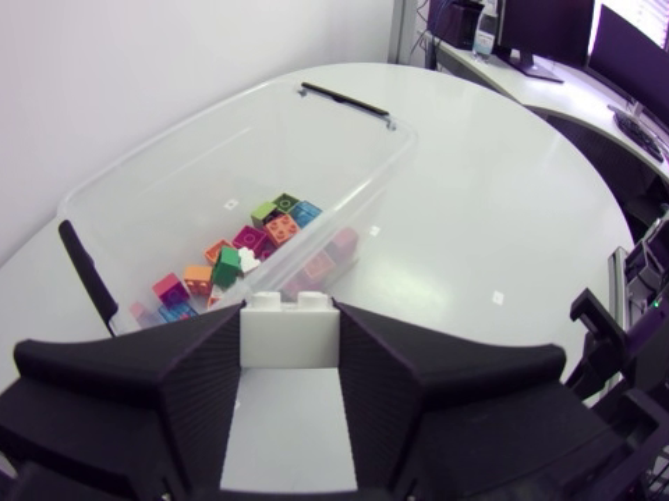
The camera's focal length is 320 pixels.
Depth-wise, how much farther is the container at x=205, y=157 than the white brick at x=290, y=331? Tell me briefly.
=> Roughly 0.198 m.
What depth does the camera see pixel x=160, y=227 at? Answer in a sentence.
=> I'd estimate 0.287 m.
how much further back is pixel x=496, y=241 compared to pixel x=80, y=259
Tell me briefly.
=> Roughly 0.279 m farther from the camera.
how about pixel x=85, y=224, is it farther than 0.3 m from the camera
Return a boolean.
=> False
